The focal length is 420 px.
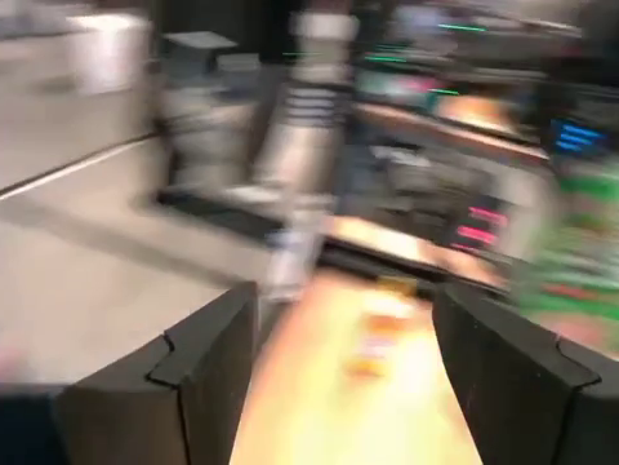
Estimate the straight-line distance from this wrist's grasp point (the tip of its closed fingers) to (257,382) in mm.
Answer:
345

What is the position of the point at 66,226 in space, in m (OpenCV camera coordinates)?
(-1.168, -0.028, 2.012)

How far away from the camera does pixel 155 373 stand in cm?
6.2

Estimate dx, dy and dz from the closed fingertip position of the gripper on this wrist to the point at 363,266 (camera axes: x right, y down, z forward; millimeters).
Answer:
(69, 33, 515)

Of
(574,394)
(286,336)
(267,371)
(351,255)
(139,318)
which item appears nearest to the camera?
(574,394)

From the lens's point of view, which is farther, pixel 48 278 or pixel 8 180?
pixel 8 180

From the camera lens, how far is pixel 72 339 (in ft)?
4.77

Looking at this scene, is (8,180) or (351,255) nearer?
(351,255)

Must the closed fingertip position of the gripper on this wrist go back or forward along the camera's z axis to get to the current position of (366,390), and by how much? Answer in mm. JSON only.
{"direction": "forward", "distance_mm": 330}

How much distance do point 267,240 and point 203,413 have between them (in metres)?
0.58

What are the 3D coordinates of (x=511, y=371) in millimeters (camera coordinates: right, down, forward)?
(35, 24, 73)

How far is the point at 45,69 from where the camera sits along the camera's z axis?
356.1cm

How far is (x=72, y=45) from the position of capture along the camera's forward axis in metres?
3.58

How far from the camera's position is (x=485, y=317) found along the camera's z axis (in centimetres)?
8.4

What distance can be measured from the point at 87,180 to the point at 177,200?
2.12 meters

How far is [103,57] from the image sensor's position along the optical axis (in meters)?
3.62

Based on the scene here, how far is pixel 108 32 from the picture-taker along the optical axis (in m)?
3.54

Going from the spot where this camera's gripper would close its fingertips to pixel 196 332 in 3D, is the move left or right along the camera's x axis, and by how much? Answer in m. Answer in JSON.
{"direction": "left", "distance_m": 0.031}

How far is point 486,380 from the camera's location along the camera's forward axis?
81 millimetres

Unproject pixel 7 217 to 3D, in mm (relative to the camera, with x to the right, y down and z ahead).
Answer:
(-1433, -70, 1979)

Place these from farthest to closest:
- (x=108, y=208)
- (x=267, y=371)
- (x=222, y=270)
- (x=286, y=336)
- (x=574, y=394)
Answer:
(x=108, y=208), (x=222, y=270), (x=286, y=336), (x=267, y=371), (x=574, y=394)

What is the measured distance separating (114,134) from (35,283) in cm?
179.7

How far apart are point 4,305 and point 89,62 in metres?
2.88

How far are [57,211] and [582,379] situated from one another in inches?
96.09

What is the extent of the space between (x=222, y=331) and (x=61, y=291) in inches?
72.60

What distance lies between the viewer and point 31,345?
139.6 centimetres

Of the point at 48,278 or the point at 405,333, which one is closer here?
the point at 405,333
